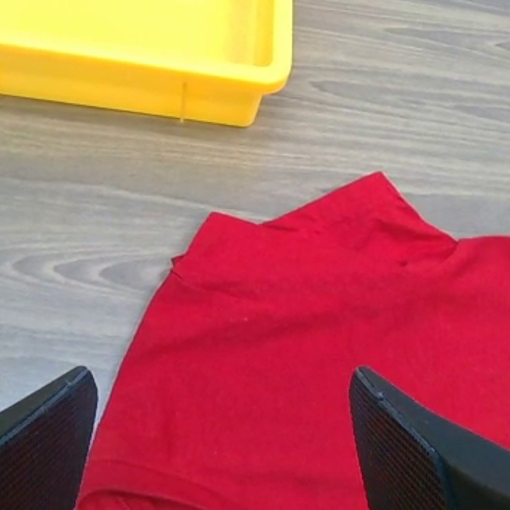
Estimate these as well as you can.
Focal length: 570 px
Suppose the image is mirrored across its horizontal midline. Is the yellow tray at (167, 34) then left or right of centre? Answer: left
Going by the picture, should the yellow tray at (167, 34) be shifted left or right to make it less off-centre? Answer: right
